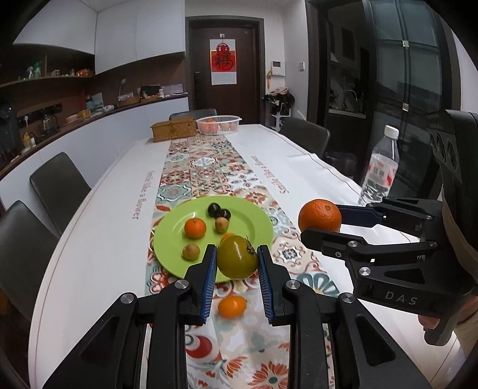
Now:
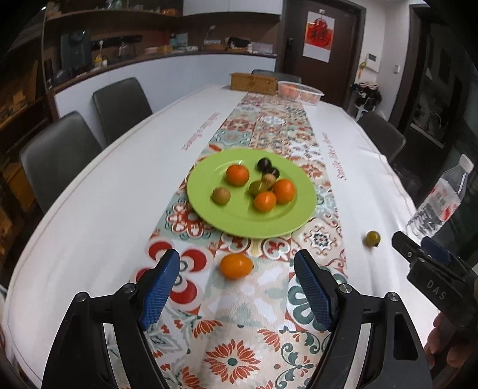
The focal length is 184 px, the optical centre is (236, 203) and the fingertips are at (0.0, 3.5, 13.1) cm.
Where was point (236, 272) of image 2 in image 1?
[235, 312]
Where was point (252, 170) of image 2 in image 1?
[205, 218]
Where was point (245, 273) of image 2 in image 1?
[242, 309]
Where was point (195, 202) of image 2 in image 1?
[170, 266]
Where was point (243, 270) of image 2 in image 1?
[240, 307]
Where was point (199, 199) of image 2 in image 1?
[172, 262]
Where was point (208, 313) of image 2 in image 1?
[230, 354]
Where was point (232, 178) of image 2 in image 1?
[192, 232]
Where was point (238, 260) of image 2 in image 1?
[232, 301]
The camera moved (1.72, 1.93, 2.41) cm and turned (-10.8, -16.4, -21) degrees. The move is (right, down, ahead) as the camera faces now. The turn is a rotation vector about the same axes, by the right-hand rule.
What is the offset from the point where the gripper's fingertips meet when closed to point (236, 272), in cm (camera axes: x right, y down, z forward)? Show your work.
In image 1: (235, 312)
Lens distortion: too large to triangulate
Estimated depth: about 19.6 cm
Right of the camera: about -0.1 cm
Down from the camera: about 7.8 cm
From the fingertips = (right, down, depth) - fingertips = (-0.1, 7.8, 19.6) - (0.0, 3.5, 13.1) = (-0.1, 4.3, 6.5) cm
If I closed now, would that point be between the fingertips? no
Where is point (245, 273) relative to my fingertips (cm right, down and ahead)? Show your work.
In image 1: (242, 309)
Lens distortion: too large to triangulate
Estimated depth: about 19.9 cm
Right of the camera: about 0.9 cm
Down from the camera: about 8.0 cm
From the fingertips = (right, down, depth) - fingertips = (0.9, 8.0, 19.9) - (0.0, 3.5, 13.1) = (0.9, 4.5, 6.8) cm
If I closed now, would that point be between the fingertips? no
